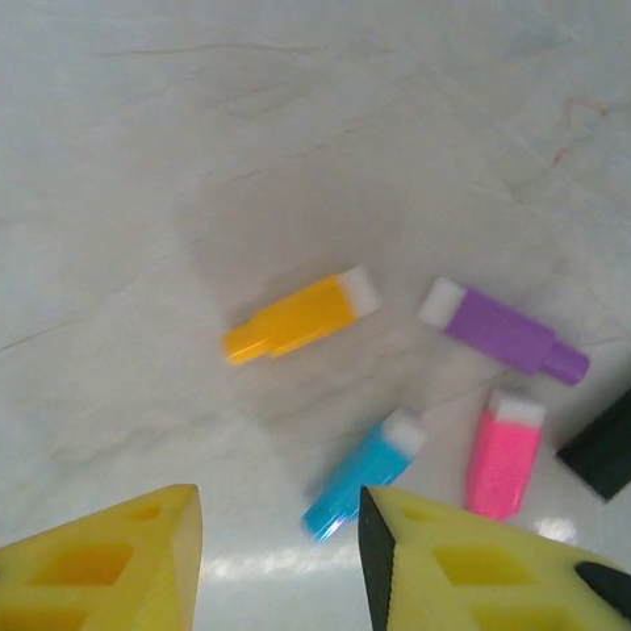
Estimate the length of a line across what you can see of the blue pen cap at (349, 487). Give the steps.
Actual size ≈ 4.2 cm
Endpoints: (307, 530), (416, 422)
Size in pixels = √((416 - 307)² + (530 - 422)²) = 153 px
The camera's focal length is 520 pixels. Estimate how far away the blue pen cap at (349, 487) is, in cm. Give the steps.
Depth = focal length · actual size / size in pixels = 520 · 4.2 / 153 = 14.3 cm
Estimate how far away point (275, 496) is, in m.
0.150
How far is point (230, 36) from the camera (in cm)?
13.1
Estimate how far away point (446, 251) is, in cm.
13.2
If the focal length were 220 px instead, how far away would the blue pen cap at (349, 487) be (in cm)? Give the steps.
Depth = focal length · actual size / size in pixels = 220 · 4.2 / 153 = 6.0 cm
